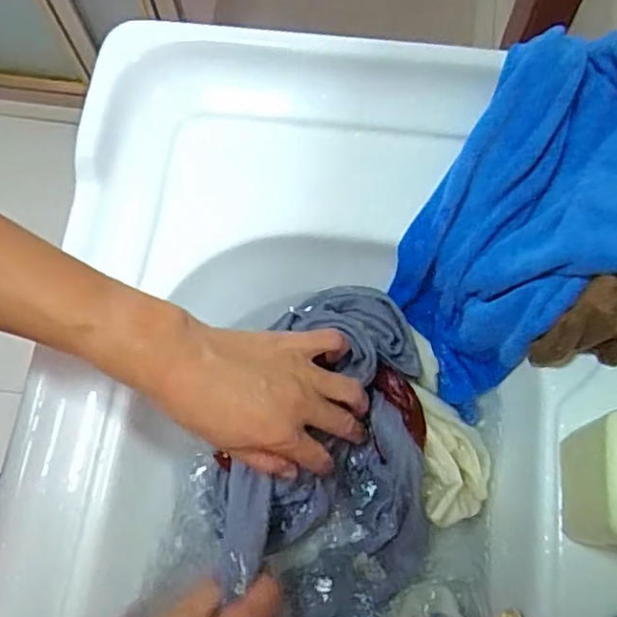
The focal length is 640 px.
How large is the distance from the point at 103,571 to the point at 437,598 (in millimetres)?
251

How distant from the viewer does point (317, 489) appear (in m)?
0.476

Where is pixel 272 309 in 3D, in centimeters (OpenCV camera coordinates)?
(-2.9, 0.1, 52.6)

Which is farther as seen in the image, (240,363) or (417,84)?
(417,84)

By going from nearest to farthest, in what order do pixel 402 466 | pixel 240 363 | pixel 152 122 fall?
pixel 240 363, pixel 402 466, pixel 152 122

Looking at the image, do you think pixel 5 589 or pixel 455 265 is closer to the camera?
pixel 5 589

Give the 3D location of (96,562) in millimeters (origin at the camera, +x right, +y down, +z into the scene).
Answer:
(-159, 191, 479)

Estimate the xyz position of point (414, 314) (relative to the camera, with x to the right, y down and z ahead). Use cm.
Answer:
(8.6, 0.5, 51.8)

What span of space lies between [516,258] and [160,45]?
1.025 ft

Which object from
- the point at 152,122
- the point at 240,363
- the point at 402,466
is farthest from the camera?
the point at 152,122

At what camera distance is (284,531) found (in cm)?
47.3

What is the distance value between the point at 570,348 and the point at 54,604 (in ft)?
1.239

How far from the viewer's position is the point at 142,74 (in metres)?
0.503

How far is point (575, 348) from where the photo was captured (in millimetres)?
438

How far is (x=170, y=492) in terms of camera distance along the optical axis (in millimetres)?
493

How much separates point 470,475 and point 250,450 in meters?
0.179

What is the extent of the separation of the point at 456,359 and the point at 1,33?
1.156 m

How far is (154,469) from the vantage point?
0.494 metres

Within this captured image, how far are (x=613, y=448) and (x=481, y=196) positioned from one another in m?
0.219

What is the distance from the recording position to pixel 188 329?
1.256 feet

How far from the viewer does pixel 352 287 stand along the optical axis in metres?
0.518

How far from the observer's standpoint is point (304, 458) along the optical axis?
0.422 m

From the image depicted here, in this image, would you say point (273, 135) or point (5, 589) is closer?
point (5, 589)
